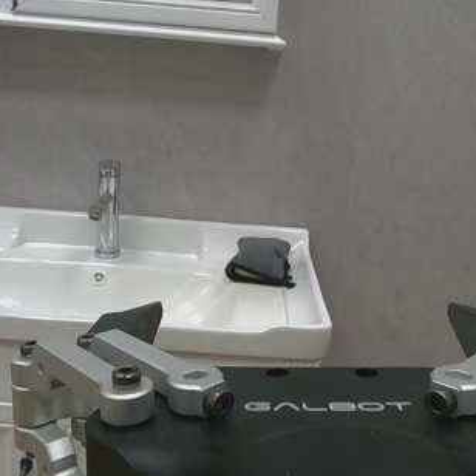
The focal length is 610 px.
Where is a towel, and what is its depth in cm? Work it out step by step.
Pixel: (261, 258)
Endpoints: (232, 256), (289, 263)
Size in pixels = sqrt((289 - 232)^2 + (263 - 256)^2) = 57 px
Physical size: about 10.9 cm
Depth = focal length * physical size / size in pixels = 610 * 10.9 / 57 = 116.6 cm
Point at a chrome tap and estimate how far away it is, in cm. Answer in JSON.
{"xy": [107, 206], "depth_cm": 116.6}
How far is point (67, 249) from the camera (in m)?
1.215
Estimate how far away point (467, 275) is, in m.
1.302
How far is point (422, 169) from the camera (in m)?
1.265
